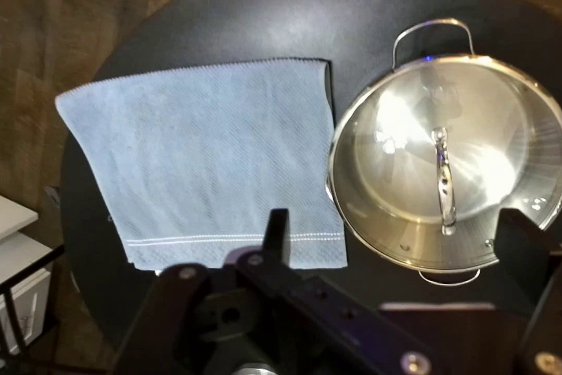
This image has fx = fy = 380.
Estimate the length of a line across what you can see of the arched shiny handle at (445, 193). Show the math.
Real size ≈ 11.5 cm
Edge pixels: (439, 127), (450, 235)
Size in the image = √((450 − 439)² + (235 − 127)²) = 109 px
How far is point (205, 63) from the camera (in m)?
0.532
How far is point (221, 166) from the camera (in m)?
0.588
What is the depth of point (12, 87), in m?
1.577
